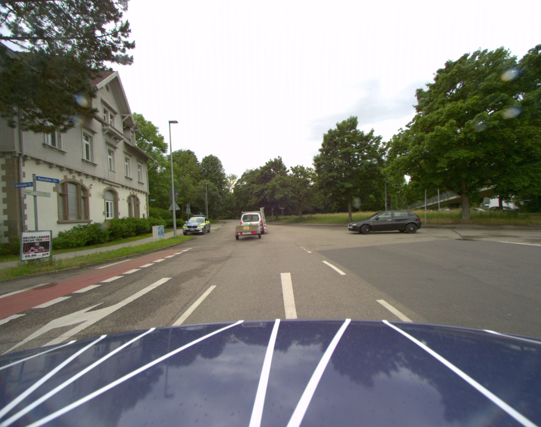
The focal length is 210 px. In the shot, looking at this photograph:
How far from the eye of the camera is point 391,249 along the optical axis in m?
8.22

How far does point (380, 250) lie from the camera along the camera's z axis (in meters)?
8.03

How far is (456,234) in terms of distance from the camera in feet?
39.3

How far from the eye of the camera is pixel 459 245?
27.9 feet

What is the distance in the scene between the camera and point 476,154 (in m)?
13.4

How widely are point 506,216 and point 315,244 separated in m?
19.4

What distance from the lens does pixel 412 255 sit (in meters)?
7.01

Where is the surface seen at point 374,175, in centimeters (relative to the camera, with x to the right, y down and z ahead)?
(1095, -394, 2149)

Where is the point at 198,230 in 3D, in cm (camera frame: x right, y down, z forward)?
(-626, 152, 1850)

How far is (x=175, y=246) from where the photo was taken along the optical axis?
1250 centimetres

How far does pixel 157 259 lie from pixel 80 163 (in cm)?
1126

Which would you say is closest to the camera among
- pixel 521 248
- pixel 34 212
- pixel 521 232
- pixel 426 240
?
pixel 521 248

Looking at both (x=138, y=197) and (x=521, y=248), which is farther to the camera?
(x=138, y=197)

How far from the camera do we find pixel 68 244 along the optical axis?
11081mm

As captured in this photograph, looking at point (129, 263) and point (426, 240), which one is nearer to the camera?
point (129, 263)

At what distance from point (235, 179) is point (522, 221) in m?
67.9

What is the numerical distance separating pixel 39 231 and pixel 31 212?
1.07 metres

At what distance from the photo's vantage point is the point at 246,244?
11.9 m

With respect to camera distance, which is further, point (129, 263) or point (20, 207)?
point (20, 207)

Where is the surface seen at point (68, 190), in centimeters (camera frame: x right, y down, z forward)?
(-1284, -150, 1387)

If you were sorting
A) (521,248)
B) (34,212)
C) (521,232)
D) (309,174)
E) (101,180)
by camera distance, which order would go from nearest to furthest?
(521,248), (34,212), (521,232), (101,180), (309,174)

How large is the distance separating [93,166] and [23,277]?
40.1 ft

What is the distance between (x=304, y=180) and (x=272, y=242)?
20.8 metres
